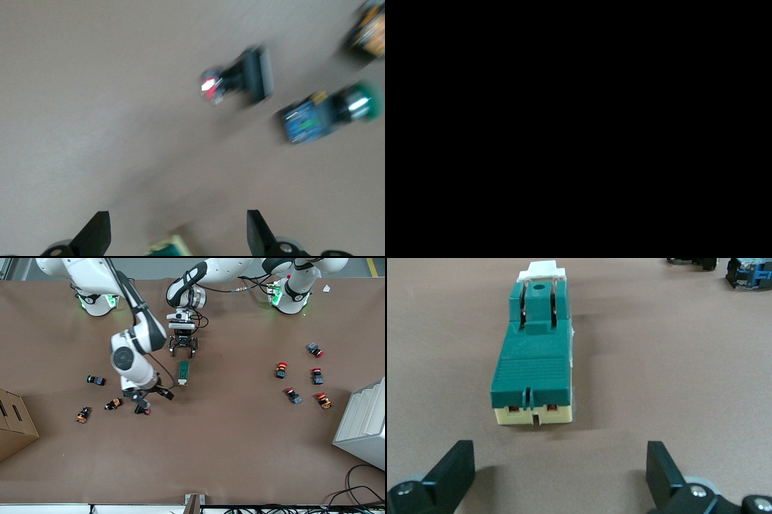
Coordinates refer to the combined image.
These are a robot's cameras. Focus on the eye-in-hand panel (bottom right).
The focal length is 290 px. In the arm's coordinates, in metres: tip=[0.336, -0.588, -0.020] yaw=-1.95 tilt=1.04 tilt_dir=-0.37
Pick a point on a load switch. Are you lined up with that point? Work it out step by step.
Load switch: pixel (534, 355)
Where the gripper would land if it went straight down: (559, 458)
Error right in the image ≈ -0.015 m
Error up in the image ≈ 0.045 m
Image right, in the arm's axes = (cos(yaw), sin(yaw)) = (cos(-1.95), sin(-1.95)) = (-0.370, -0.929)
Image up, in the arm's axes = (-sin(yaw), cos(yaw)) = (0.929, -0.370)
Move = error right × image right + error up × image up = -0.015 × (-0.370, -0.929) + 0.045 × (0.929, -0.370) = (0.047, -0.003) m
New position = tip + move = (0.336, -0.588) + (0.047, -0.003) = (0.383, -0.591) m
Distance to move = √(0.047² + (-0.003)²) = 0.047 m
Lined up (within 0.02 m)? 0.047 ≥ 0.02, so no
